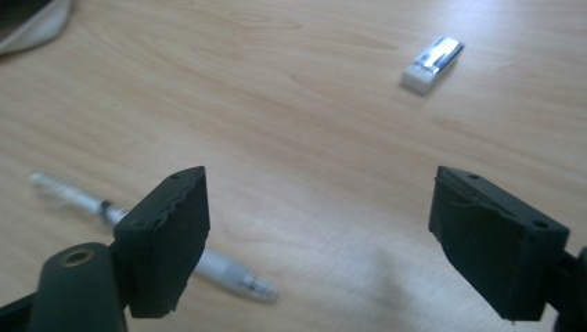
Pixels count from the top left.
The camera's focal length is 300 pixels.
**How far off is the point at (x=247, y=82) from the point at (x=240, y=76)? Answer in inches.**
0.3

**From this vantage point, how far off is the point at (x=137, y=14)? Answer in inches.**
9.8

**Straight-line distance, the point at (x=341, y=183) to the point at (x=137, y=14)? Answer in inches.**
8.8

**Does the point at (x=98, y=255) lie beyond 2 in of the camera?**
Yes

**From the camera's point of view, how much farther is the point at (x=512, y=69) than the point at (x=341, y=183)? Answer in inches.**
1.3

